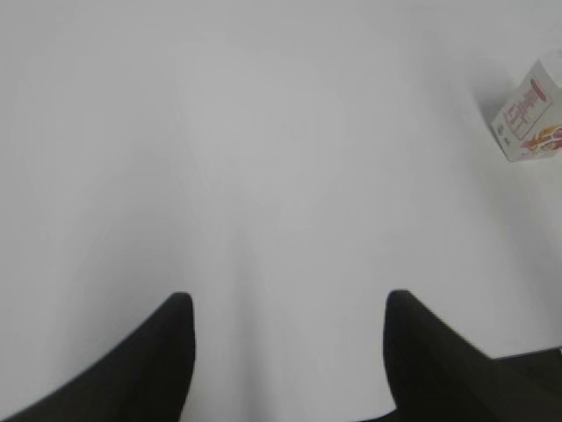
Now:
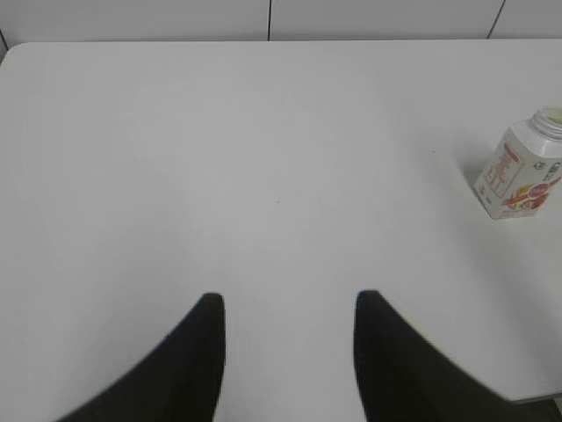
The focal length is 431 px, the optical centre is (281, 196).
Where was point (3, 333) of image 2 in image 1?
out of view
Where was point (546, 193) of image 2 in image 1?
out of view
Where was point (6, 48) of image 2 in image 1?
out of view
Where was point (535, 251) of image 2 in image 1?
[553, 195]
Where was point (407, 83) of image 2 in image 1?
[425, 11]
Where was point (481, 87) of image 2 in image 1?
[504, 16]
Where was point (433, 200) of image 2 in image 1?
[448, 142]
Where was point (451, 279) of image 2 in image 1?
[464, 224]
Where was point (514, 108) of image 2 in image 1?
[538, 40]
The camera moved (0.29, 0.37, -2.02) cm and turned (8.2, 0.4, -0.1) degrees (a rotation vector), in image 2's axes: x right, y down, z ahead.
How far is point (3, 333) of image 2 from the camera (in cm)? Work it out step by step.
Match in image 1: out of view, so can't triangulate
Depth ≈ 32.7 cm
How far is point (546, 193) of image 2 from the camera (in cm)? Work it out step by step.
Match in image 1: out of view, so can't triangulate
Depth ≈ 41.1 cm
